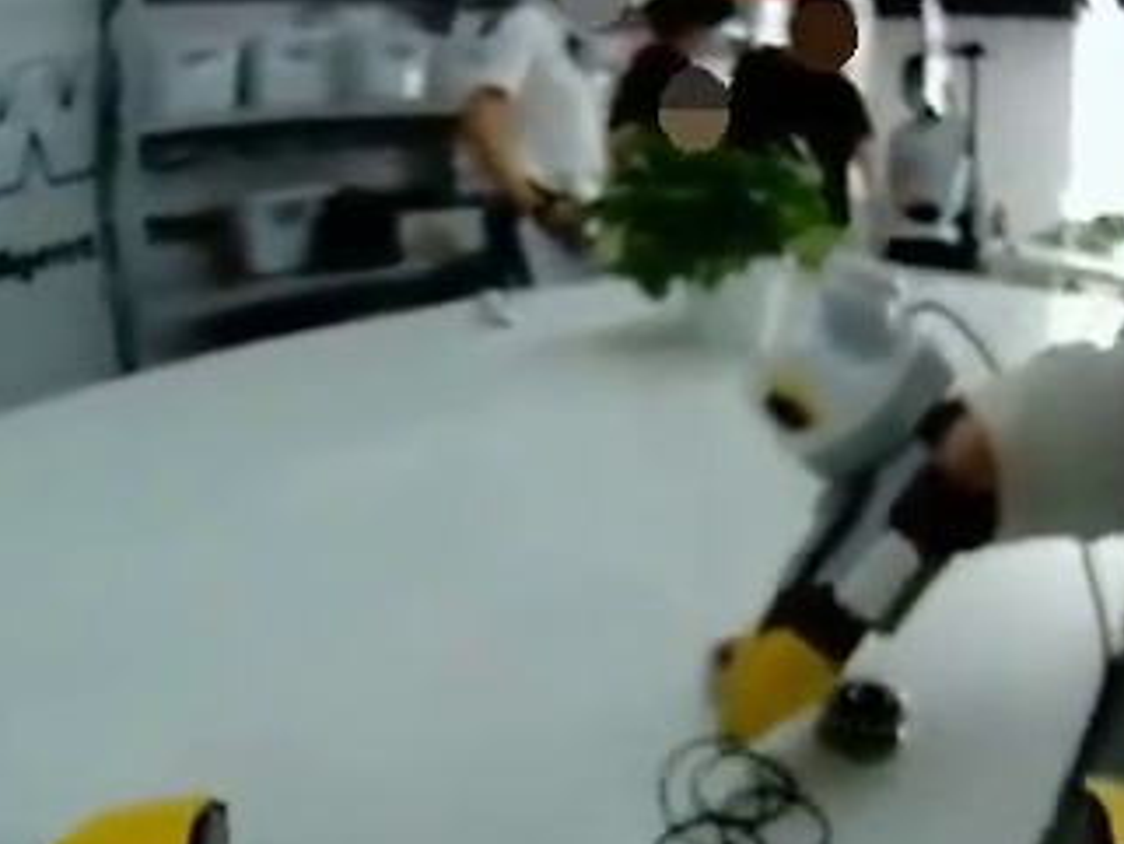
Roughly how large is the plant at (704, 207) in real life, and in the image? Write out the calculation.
True size ≈ 30.4 cm
Edges: (597, 224), (822, 189)
Size in pixels = √((822 − 597)² + (224 − 189)²) = 228 px
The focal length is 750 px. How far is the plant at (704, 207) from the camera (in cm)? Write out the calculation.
Distance from the camera = focal length × true size ÷ size in pixels = 750 × 30.4 ÷ 228 = 100.0 cm
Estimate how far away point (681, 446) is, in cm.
66.1
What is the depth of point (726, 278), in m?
0.955
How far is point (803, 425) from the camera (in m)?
0.302
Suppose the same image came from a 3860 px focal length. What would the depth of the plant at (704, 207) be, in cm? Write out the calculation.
Distance from the camera = focal length × true size ÷ size in pixels = 3860 × 30.4 ÷ 228 = 514.7 cm
